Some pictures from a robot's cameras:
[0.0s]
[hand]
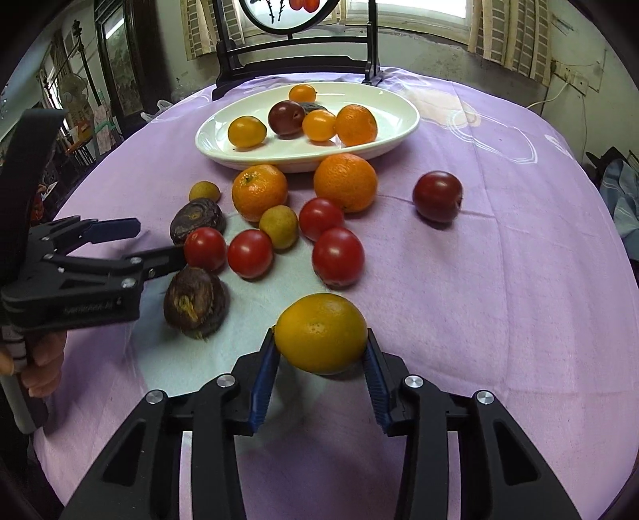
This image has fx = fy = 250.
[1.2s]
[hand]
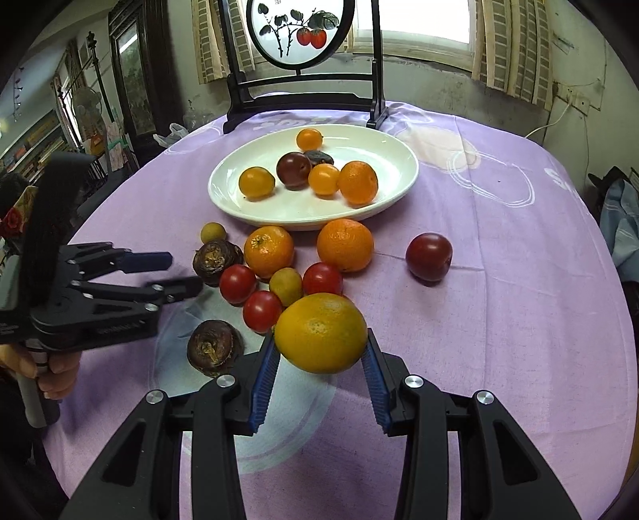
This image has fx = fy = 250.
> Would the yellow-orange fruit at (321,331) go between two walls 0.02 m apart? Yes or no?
no
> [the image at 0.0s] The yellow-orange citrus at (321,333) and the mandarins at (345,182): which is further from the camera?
The mandarins lies farther out.
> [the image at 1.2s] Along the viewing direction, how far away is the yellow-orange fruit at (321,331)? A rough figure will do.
0.10 m.
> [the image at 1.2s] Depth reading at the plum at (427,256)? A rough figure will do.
Maybe 0.17 m.
